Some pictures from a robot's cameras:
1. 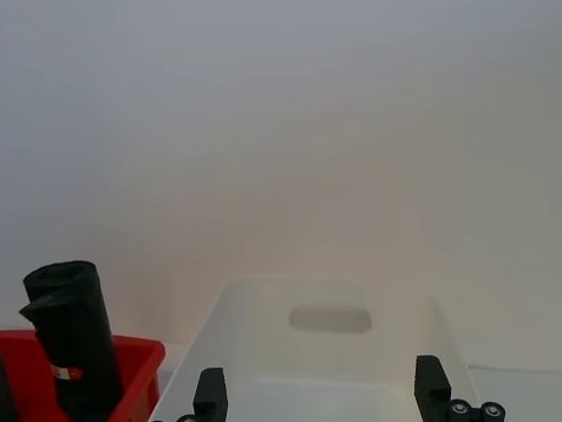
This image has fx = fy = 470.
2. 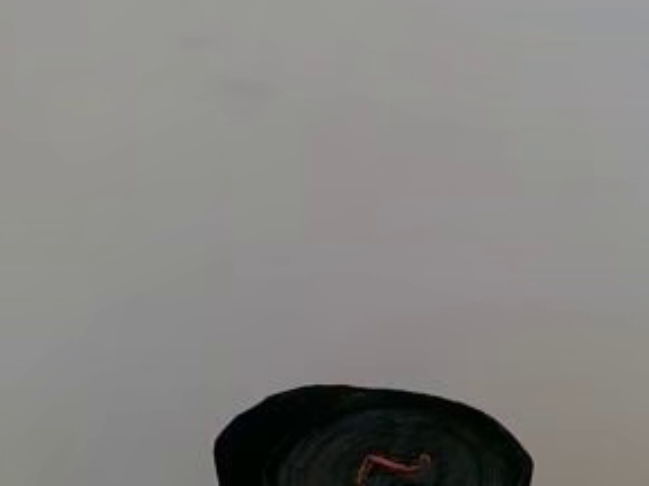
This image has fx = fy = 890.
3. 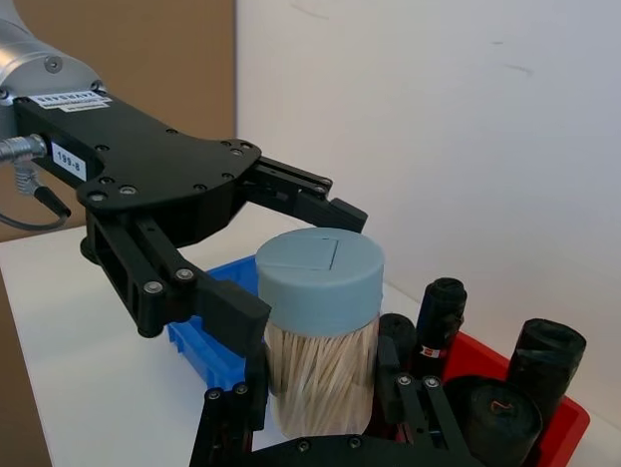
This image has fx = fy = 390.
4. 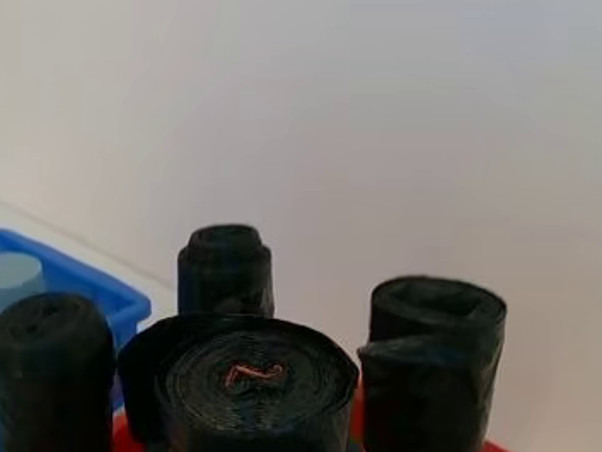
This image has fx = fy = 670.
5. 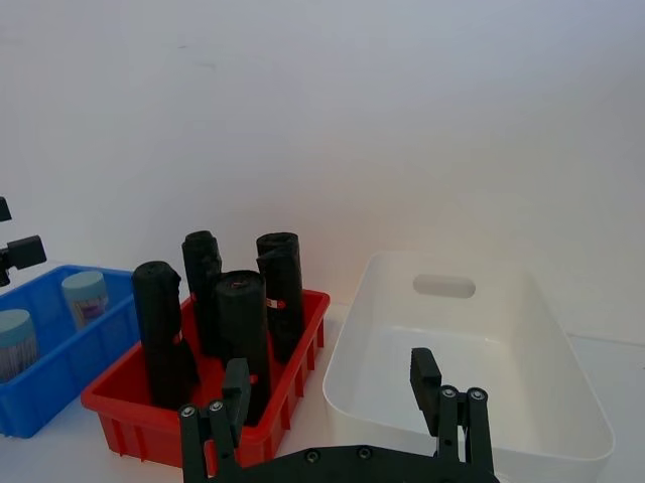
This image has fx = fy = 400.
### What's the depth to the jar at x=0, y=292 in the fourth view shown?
0.388 metres

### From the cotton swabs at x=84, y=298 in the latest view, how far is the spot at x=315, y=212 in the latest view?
0.330 metres

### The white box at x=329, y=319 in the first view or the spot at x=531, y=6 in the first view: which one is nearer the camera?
the spot at x=531, y=6 in the first view

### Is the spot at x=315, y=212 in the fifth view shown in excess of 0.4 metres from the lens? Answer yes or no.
yes

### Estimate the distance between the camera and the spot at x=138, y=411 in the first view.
0.369 metres

